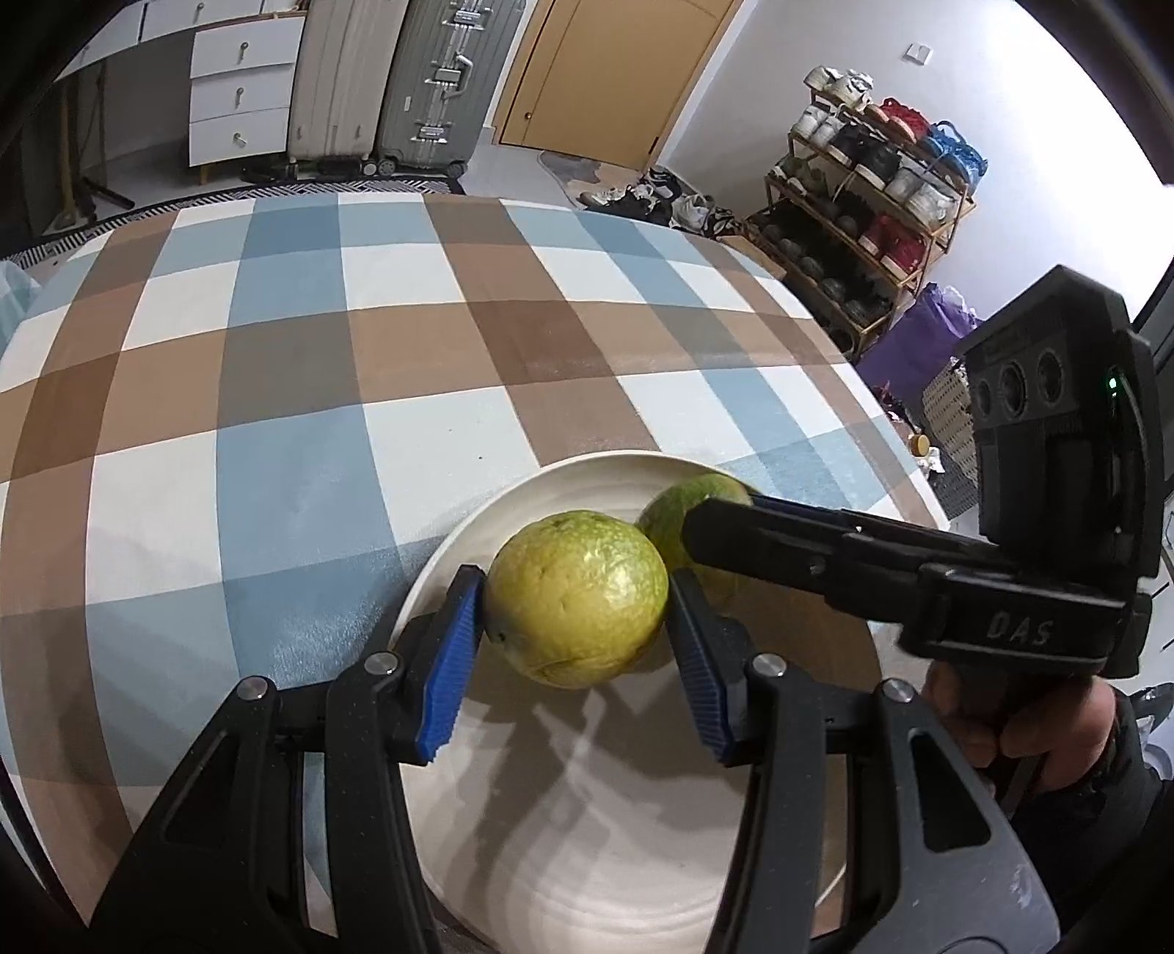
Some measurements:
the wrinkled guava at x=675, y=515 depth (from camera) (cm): 16
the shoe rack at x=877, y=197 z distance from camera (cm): 120
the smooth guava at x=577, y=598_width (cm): 5
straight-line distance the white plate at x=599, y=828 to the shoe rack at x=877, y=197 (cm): 191
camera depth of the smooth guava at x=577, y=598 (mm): 109
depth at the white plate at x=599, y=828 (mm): 126
